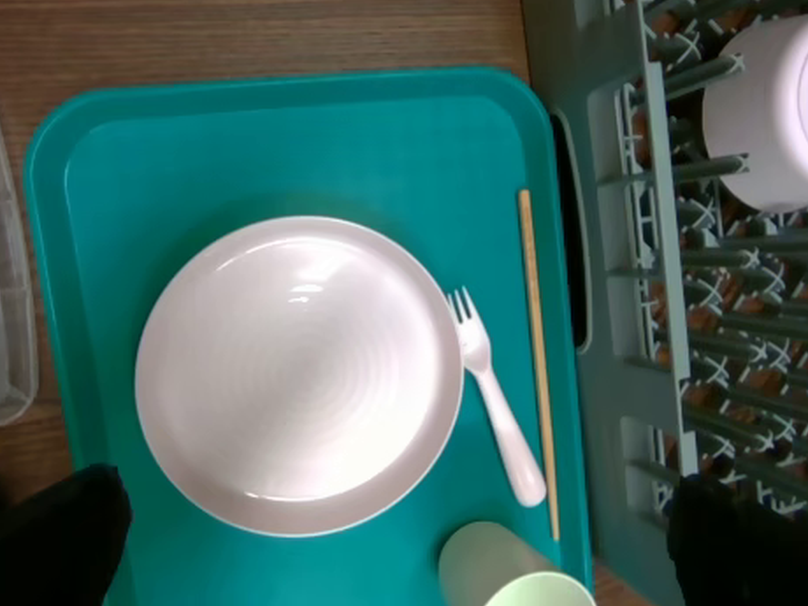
Query: Give me the depth of the cup at (494, 573). (in centimeters)
Result: Depth: 30.9 centimeters.
Query: How wide is the white plate from the gripper's point of view (centimeters)?
Result: Around 18.6 centimeters across.
